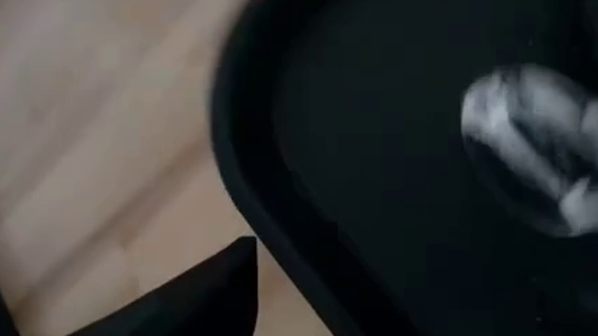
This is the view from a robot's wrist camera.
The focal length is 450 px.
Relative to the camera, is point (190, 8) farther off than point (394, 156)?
Yes
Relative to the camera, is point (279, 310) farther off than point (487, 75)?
Yes
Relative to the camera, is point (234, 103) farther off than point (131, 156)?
No
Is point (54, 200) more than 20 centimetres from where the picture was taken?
Yes
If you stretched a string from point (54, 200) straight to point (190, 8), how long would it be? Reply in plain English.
Roughly 13.8 centimetres in a straight line.
